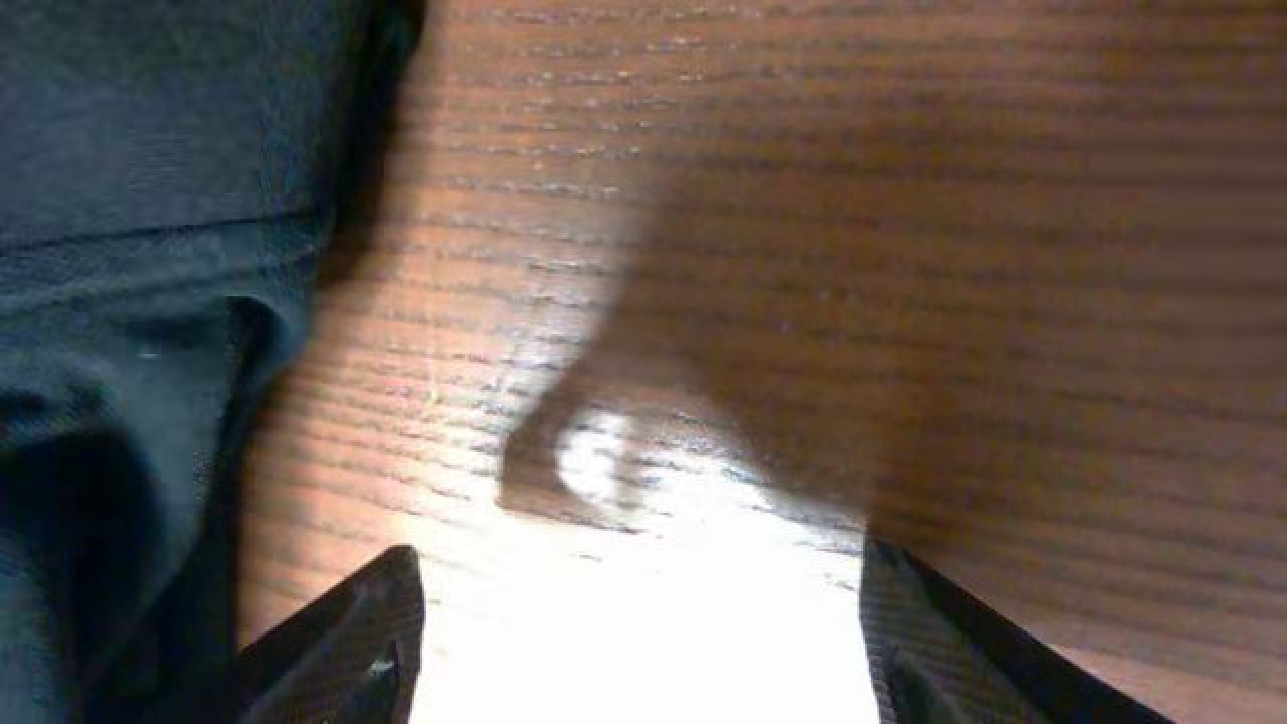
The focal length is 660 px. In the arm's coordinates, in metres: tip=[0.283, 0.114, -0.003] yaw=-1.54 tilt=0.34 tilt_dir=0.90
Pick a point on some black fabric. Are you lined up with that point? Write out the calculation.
Black fabric: pixel (181, 101)
Spot straight below the gripper: (654, 561)
Error right in the picture ≈ -0.052 m
Error up in the picture ≈ 0.069 m
Picture right, in the arm's axes = (cos(yaw), sin(yaw)) = (cos(-1.54), sin(-1.54)) = (0.031, -1.000)
Picture up, in the arm's axes = (-sin(yaw), cos(yaw)) = (1.000, 0.031)
Move = error right * picture right + error up * picture up = -0.052 * (0.031, -1.000) + 0.069 * (1.000, 0.031) = (0.067, 0.054) m
Goal = tip + move = (0.283, 0.114) + (0.067, 0.054) = (0.350, 0.168) m
Length of the move = sqrt(0.067^2 + 0.054^2) = 0.086 m
Lined up (within 0.02 m)? 0.086 >= 0.02, so no
